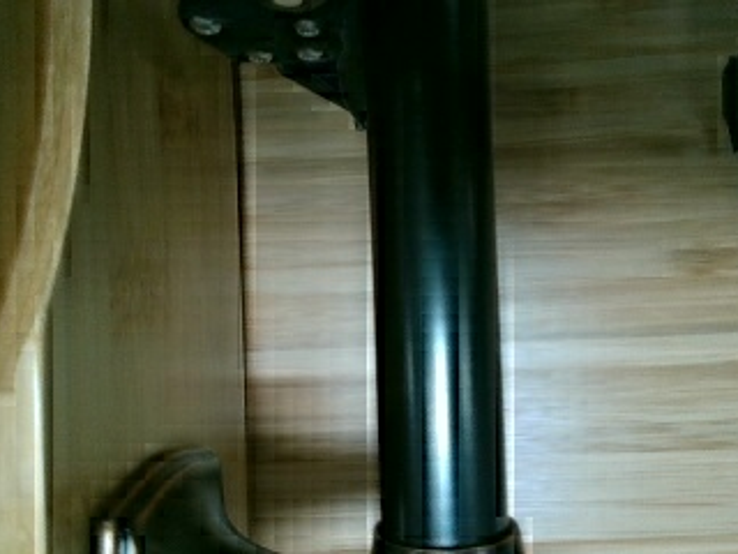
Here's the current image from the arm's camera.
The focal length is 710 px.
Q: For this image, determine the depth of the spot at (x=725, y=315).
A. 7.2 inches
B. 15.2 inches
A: A.
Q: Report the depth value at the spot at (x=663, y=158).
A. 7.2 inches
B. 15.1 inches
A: A.
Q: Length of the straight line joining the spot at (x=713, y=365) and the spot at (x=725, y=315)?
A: 0.5 inches.
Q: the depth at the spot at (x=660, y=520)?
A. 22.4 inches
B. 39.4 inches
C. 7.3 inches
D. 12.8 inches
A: C.
